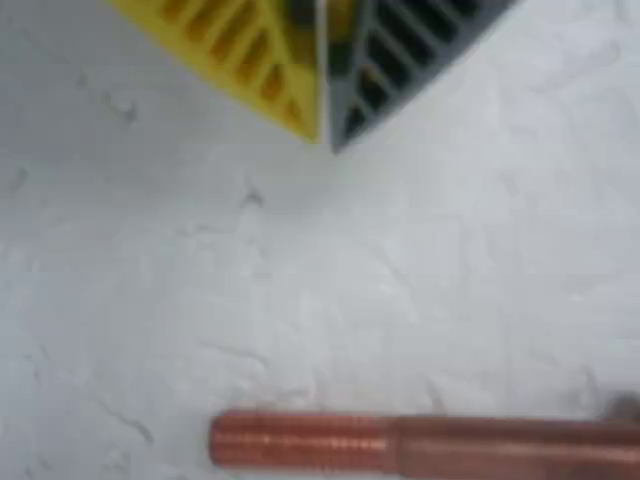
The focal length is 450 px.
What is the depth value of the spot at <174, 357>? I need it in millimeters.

153 millimeters.

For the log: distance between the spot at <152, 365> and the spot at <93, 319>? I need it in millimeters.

27 millimeters.

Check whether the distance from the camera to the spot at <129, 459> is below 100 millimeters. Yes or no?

No.

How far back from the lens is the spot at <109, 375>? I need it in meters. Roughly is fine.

0.15 meters.

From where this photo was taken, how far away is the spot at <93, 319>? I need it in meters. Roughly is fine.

0.16 meters.

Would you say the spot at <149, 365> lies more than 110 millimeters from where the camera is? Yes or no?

Yes.

